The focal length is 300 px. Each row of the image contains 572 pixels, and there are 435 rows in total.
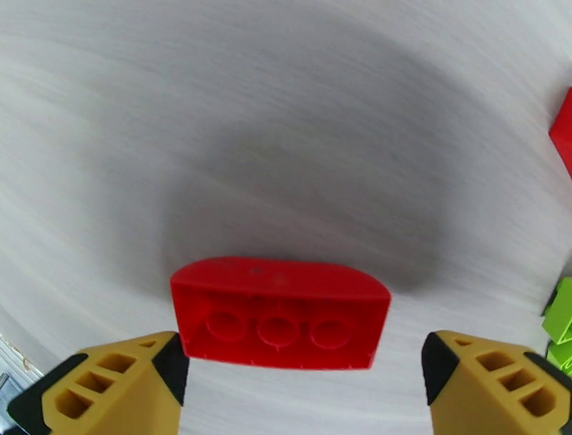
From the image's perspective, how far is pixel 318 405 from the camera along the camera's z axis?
0.408ft

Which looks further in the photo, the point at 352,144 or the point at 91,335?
the point at 91,335

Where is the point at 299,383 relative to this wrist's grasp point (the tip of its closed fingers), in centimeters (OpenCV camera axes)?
(0.0, 2.7, 2.9)

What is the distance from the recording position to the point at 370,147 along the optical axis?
0.294ft

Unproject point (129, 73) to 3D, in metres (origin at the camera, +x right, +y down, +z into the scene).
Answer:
(-0.056, -0.048, 0.081)

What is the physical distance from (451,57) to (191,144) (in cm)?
9.2

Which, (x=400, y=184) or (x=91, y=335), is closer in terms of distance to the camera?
(x=400, y=184)

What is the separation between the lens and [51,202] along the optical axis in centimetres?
9.4

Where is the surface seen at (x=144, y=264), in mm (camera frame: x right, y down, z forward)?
(-55, 18, 101)

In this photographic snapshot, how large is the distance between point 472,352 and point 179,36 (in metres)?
0.132

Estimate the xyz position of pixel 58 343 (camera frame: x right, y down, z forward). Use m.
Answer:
(-0.137, 0.075, 0.118)

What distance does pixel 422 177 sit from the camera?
0.092m

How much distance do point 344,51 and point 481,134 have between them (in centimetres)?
5.6

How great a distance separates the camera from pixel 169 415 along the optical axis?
0.073 metres

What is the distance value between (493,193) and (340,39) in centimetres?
7.8

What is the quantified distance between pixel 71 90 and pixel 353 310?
125 millimetres

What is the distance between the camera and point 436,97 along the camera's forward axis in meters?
0.085

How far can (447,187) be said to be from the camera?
0.093 meters

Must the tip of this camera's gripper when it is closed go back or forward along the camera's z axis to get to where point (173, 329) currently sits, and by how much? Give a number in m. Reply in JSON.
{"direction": "forward", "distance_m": 0.020}

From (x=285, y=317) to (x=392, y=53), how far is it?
0.281ft

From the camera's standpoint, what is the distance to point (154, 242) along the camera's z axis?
0.099 metres

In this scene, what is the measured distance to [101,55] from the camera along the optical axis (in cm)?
7.8

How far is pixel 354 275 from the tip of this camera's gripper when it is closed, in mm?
34

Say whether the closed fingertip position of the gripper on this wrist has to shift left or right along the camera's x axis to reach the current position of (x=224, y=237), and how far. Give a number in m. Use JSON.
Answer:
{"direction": "left", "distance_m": 0.025}

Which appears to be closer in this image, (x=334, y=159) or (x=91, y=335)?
(x=334, y=159)
